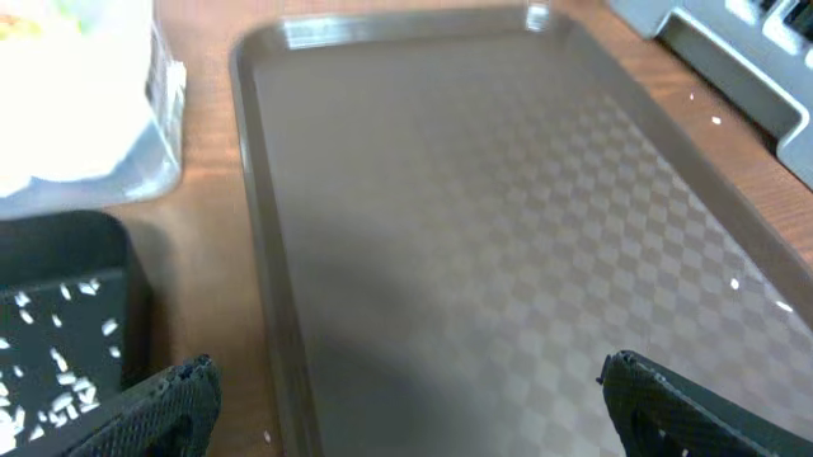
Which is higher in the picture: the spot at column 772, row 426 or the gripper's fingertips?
The gripper's fingertips.
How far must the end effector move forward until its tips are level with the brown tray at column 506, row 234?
14.8 cm.
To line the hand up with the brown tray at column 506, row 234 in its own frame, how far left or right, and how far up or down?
5.8 cm right and 3.8 cm down.
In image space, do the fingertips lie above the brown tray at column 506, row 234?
No.
